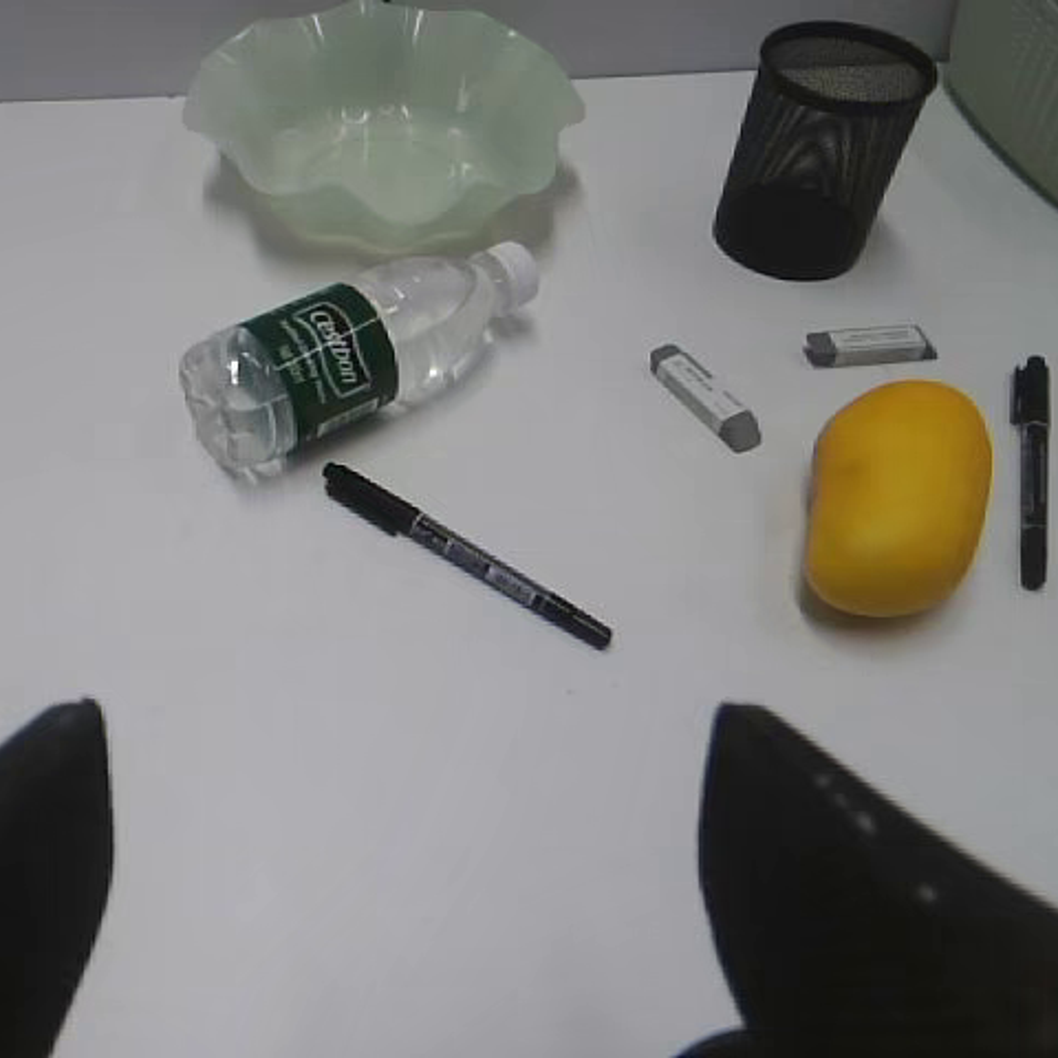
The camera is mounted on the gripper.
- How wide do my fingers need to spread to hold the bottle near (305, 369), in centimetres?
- The real width of the bottle near (305, 369) is roughly 5.4 centimetres.
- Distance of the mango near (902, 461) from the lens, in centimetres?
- Along the camera's viewing axis, the mango near (902, 461) is 40.9 centimetres out.
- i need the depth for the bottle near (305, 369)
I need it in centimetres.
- The estimated depth of the bottle near (305, 369) from the camera is 44.6 centimetres.
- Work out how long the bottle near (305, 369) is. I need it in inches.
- Judging from the image, the bottle near (305, 369) is about 6.9 inches long.
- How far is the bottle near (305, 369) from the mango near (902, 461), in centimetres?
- The segment joining the bottle near (305, 369) and the mango near (902, 461) has a length of 23.3 centimetres.
